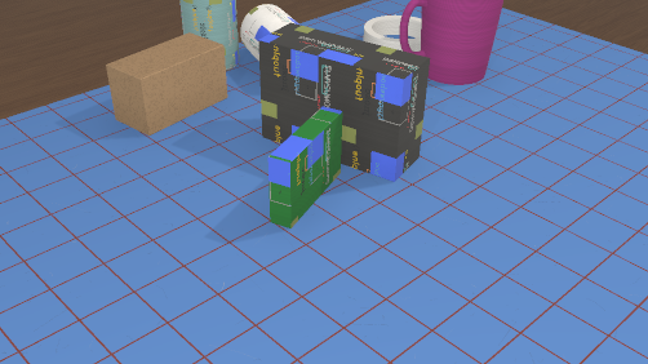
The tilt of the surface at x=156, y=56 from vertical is 90°.
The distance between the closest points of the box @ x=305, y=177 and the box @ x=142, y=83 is 17.8 cm.
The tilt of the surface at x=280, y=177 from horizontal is 90°.
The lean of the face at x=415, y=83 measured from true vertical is 0°.
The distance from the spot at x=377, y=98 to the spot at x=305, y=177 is 10.2 cm.
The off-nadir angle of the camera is 57°.
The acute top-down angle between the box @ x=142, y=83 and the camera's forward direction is 38°.
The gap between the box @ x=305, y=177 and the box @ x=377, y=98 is 1.6 cm.
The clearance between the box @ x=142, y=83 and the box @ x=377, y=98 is 8.7 cm.
